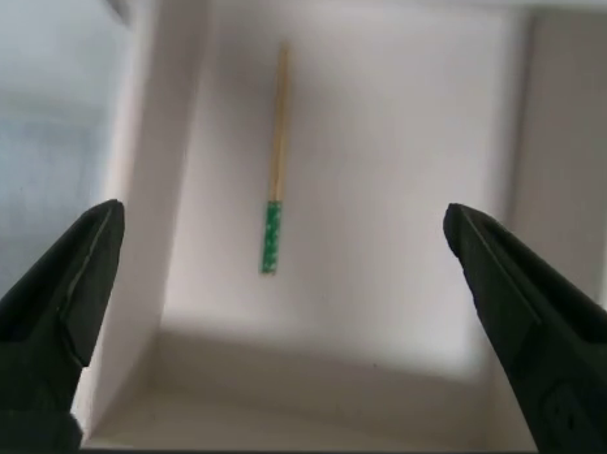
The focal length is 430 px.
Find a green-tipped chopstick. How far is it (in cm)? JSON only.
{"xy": [282, 74], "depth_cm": 40.9}
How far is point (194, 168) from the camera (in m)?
0.417
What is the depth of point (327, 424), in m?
0.399
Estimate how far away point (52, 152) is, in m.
0.812
